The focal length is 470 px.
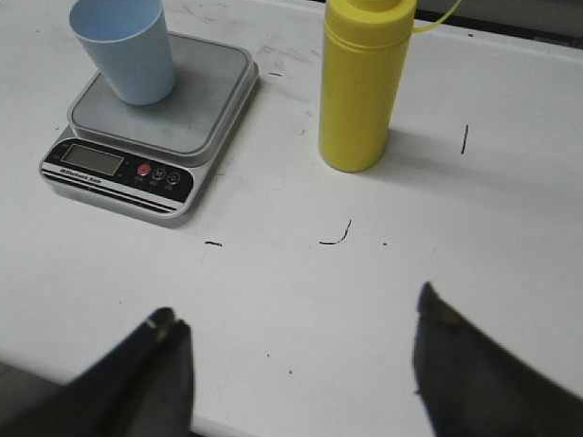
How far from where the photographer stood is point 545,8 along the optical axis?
0.504 m

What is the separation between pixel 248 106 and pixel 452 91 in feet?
0.706

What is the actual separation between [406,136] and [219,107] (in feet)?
0.607

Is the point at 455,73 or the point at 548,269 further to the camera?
the point at 455,73

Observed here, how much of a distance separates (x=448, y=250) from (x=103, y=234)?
299mm

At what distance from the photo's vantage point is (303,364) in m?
0.354

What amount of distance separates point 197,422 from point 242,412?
0.105 ft

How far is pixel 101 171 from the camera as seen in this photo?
1.378 feet

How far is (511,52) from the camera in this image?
1.704 feet

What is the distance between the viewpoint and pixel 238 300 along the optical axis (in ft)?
1.248

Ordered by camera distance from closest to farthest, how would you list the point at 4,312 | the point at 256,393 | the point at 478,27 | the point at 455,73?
the point at 256,393 < the point at 4,312 < the point at 455,73 < the point at 478,27

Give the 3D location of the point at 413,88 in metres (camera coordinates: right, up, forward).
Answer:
(0.130, 0.138, 0.495)

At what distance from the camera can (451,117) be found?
0.475 meters

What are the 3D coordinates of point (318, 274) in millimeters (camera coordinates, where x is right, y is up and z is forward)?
(22, -47, 391)

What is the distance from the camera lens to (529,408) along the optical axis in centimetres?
6.9

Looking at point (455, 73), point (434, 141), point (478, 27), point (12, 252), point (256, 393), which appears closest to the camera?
point (256, 393)

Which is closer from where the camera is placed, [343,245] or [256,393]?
[256,393]

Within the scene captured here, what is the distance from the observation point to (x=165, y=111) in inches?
17.07

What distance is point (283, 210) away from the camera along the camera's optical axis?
422mm

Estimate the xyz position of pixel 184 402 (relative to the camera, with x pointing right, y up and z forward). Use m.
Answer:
(-0.025, -0.043, 0.110)

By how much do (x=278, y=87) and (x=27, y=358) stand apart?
13.34 inches

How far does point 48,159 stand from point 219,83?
17.1cm

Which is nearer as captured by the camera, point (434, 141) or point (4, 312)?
point (4, 312)
